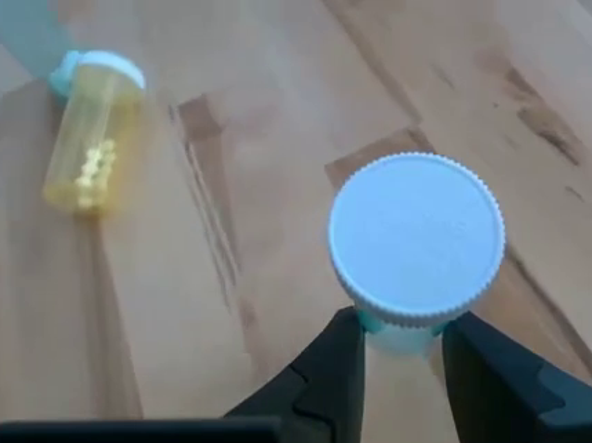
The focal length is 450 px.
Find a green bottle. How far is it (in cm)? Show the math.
Position in the image: (417, 238)
Endpoints: (342, 286), (498, 204)
Apparent size = √((498 - 342)² + (286 - 204)²) = 176 px
Physical size ≈ 2.7 cm
Depth = focal length · physical size / apparent size = 450 · 2.7 / 176 = 6.9 cm
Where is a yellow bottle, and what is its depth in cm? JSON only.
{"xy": [90, 131], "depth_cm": 18.2}
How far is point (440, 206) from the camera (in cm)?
6.8
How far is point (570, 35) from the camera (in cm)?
18.3
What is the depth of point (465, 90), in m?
0.18
